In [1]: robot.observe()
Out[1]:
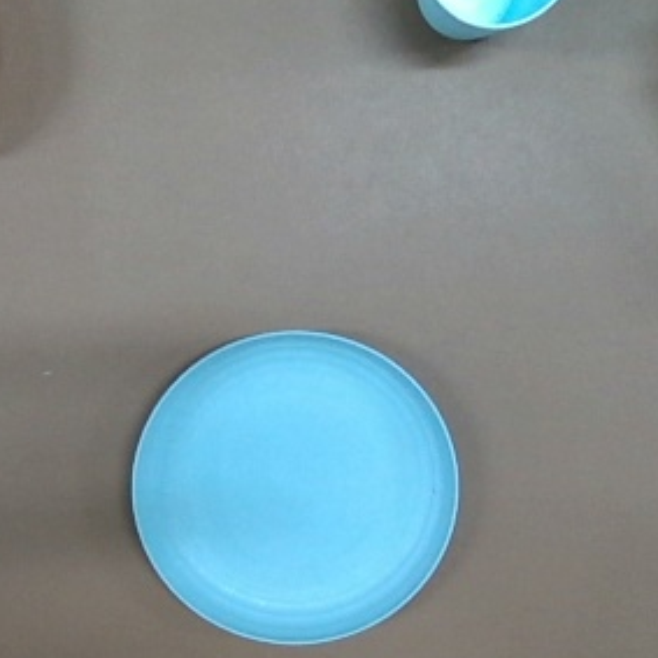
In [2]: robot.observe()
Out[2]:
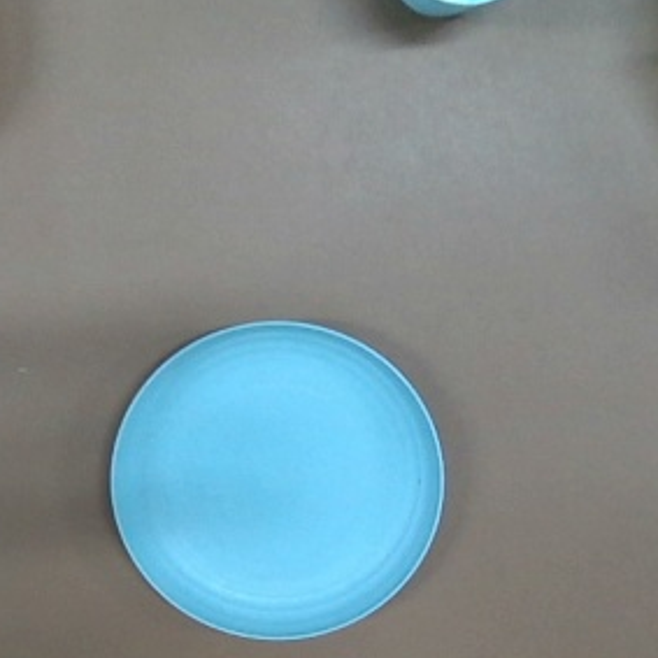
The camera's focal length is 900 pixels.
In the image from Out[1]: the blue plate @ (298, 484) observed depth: 0.572 m
